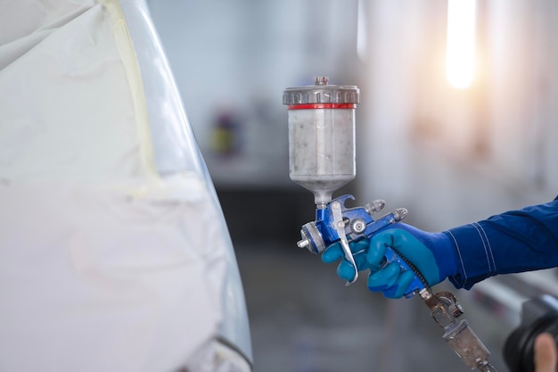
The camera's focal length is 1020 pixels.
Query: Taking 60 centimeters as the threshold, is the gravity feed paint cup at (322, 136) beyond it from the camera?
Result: yes
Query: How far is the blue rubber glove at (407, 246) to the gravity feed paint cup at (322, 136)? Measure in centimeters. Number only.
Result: 21.5
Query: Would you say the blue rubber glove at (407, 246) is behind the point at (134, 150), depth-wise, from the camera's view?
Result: yes
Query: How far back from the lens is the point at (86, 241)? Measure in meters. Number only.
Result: 1.015
